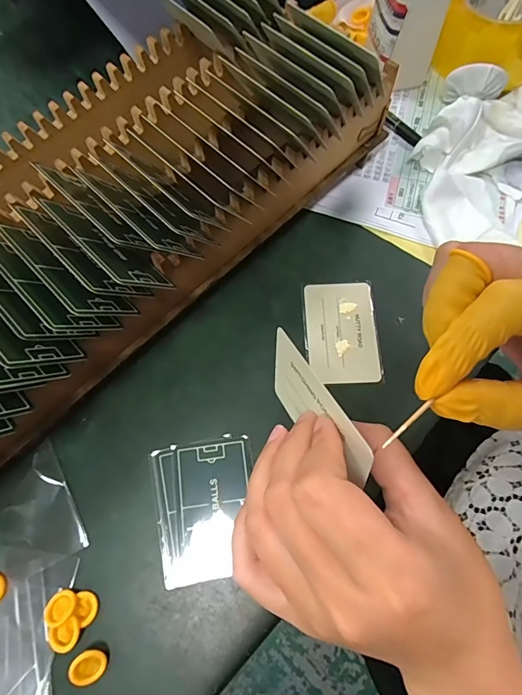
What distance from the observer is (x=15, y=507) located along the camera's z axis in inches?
11.22

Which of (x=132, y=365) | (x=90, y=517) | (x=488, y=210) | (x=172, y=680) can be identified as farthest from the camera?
(x=488, y=210)

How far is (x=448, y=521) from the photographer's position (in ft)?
0.558

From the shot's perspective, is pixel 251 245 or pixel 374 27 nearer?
pixel 251 245

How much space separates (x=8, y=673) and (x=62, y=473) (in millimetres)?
119

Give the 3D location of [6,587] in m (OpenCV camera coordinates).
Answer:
(-0.168, 0.159, 0.265)

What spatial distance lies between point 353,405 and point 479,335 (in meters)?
0.164

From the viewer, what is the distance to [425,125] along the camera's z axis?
379 millimetres

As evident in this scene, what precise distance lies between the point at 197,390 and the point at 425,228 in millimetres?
235

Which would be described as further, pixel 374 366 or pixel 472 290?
pixel 374 366

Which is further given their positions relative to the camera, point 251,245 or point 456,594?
point 251,245

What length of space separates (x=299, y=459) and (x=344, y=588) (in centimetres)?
4.8

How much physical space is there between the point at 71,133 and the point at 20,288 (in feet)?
0.451

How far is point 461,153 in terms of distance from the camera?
1.204 ft

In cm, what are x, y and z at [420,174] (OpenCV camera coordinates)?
(14.5, -15.8, 36.5)

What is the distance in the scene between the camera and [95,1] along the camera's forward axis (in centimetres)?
34.4

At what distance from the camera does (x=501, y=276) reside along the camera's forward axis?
15.6 centimetres

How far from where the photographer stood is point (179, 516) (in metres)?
0.273

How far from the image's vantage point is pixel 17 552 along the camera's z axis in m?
0.274

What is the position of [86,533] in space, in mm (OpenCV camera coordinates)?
(-121, 129, 278)

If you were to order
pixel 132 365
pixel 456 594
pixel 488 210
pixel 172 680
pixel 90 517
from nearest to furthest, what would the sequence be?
pixel 456 594
pixel 172 680
pixel 90 517
pixel 132 365
pixel 488 210

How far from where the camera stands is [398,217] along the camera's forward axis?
13.79 inches

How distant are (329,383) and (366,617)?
0.603ft
